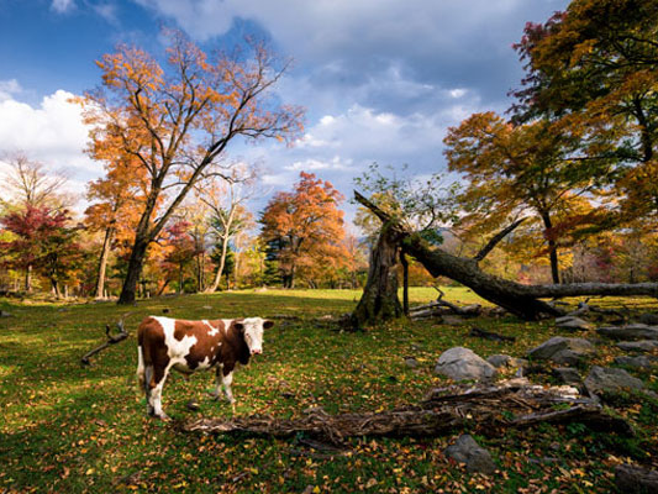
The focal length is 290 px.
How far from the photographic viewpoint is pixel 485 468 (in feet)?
11.2

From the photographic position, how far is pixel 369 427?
163 inches

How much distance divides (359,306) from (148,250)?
3052 centimetres

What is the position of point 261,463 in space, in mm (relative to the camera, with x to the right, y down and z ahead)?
(-899, 2908, 3863)

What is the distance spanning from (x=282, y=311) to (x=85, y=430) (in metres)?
12.4

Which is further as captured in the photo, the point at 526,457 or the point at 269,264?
the point at 269,264

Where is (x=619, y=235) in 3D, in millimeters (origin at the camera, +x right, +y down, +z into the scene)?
(16005, -638, 15163)

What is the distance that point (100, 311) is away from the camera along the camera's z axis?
56.9 ft

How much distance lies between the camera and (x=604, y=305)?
51.0ft

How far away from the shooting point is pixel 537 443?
3.74m

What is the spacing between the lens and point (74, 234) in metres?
29.1

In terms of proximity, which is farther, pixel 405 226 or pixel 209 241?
pixel 209 241

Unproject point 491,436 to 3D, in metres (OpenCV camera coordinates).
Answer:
(2.28, 2.64, 3.90)

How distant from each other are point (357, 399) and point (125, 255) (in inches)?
1436

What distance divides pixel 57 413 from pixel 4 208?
45.8 m

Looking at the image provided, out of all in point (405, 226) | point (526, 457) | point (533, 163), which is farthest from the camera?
point (533, 163)

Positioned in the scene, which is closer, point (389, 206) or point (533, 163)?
point (389, 206)

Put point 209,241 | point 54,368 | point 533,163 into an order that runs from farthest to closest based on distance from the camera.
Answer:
point 209,241
point 533,163
point 54,368

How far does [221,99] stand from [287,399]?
67.3 feet

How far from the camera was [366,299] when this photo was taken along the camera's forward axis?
12541 mm

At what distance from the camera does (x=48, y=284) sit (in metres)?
40.7

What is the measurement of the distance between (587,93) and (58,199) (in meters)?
49.0

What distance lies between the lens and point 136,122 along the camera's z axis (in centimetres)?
1995
